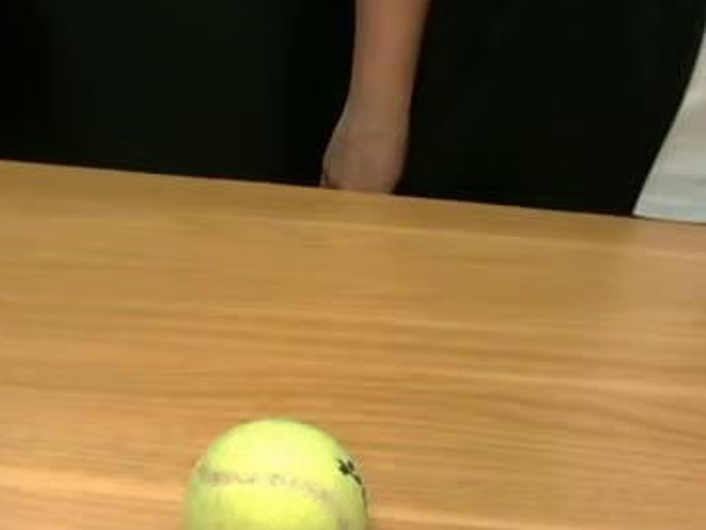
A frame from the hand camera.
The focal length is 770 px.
Q: Find the distance between point <90, 100> and the camera. Measure in m. Just the number.
A: 0.639
Q: How far into the scene is point <255, 339>, counting from the camera? Measure in m. Just the number.
A: 0.415
Q: Depth of point <77, 339> from the viewer? Measure in m. Just the number.
A: 0.393
Q: In this image, is point <591, 227> over 0.4m away from the camera? Return a boolean.
A: true
Q: Say the depth of point <468, 231>. Measure in m. Just the number.
A: 0.578
Q: is point <282, 362> behind point <147, 196> depth-wise
Return a boolean.
A: false
Q: Tell me how far it is between point <282, 362> and point <591, 227>. Measure in m. Just the number.
A: 0.316
Q: Q: distance between point <147, 196> and point <255, 339>? Measure in m. Just the number.
A: 0.208
